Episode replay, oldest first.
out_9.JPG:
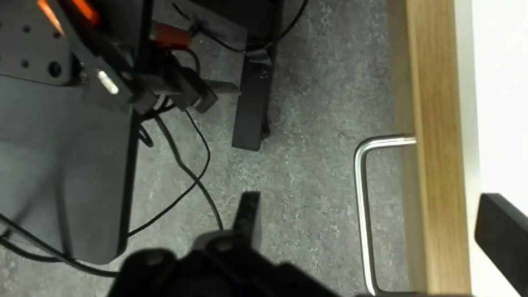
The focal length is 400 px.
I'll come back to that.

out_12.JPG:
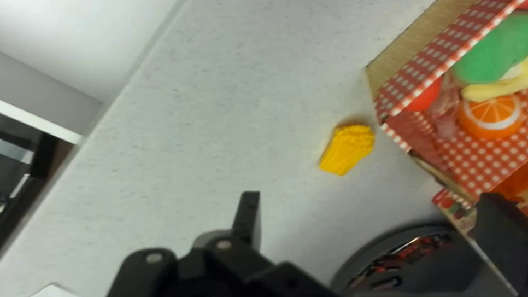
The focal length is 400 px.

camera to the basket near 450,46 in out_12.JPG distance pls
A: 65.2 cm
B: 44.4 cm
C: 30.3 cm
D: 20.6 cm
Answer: C
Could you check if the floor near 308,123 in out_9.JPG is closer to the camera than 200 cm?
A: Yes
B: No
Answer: A
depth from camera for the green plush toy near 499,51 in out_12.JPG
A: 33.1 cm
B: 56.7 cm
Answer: A
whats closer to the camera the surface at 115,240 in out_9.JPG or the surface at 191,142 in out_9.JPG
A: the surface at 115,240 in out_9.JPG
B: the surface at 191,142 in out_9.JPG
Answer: A
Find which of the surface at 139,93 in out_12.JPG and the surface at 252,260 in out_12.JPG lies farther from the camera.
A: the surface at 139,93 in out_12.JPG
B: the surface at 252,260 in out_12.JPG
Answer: A
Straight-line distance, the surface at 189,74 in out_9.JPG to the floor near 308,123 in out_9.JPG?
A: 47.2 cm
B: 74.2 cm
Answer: B
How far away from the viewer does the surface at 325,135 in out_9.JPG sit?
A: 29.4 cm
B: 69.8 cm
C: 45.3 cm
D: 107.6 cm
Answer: D
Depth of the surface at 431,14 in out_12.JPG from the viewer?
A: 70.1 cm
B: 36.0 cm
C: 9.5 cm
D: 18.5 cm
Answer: B
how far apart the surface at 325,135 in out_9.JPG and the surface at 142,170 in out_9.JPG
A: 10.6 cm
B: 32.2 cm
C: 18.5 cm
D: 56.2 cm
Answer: D
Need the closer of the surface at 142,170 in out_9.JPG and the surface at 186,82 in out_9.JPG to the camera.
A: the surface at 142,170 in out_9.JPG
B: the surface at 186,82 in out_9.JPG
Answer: B
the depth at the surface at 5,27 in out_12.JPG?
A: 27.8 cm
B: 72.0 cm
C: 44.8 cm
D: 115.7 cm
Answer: C
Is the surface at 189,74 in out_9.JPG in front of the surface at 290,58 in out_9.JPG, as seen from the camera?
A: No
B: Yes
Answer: B
